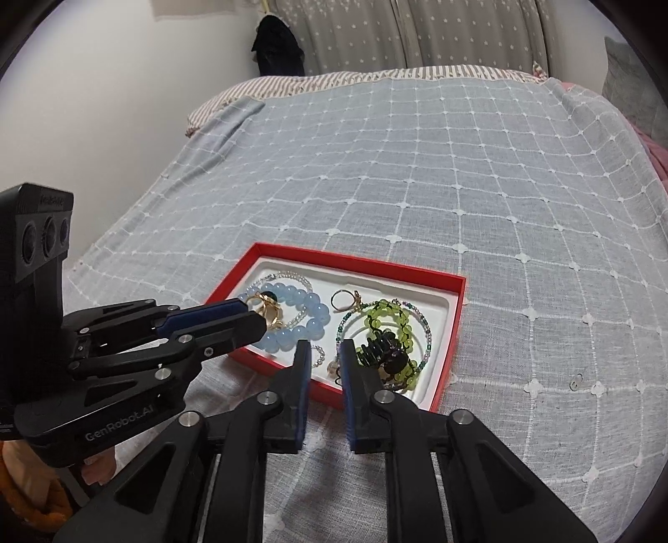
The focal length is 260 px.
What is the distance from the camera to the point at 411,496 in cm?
4.1

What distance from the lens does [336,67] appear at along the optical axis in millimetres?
1806

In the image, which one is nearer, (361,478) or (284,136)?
(361,478)

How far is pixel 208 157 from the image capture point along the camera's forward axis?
758mm

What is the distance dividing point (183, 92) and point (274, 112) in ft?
3.807

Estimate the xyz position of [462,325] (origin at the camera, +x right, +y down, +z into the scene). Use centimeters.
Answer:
(11.7, 3.7, 19.6)

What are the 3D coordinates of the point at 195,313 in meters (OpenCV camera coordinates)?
(-0.087, 0.021, 0.153)

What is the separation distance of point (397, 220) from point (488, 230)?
0.120 m

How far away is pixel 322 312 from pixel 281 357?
45 millimetres

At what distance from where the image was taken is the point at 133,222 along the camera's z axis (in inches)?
23.19

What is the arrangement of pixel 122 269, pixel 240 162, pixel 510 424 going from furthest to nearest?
1. pixel 240 162
2. pixel 122 269
3. pixel 510 424

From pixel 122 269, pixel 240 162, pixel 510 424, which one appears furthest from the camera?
pixel 240 162

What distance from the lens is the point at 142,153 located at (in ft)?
3.678

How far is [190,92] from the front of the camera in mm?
1280

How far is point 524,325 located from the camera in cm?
17.6

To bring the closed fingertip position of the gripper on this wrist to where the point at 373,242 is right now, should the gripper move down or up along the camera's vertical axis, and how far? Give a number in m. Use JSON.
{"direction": "up", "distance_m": 0.083}

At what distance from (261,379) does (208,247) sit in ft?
0.844

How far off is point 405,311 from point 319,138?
2.070 feet

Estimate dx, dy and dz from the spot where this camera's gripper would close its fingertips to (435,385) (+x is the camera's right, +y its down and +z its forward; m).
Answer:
(0.061, 0.023, 0.000)

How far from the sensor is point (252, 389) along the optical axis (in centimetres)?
20.2

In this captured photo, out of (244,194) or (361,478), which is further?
(244,194)

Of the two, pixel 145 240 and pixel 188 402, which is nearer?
pixel 188 402

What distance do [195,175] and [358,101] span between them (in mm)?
574

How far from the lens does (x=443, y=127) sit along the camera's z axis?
508mm

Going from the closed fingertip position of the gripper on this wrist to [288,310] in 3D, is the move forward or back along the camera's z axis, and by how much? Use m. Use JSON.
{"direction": "forward", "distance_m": 0.073}

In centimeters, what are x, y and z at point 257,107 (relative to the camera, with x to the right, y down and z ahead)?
(-27.0, -68.8, 81.6)

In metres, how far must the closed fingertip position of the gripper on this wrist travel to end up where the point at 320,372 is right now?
0.037
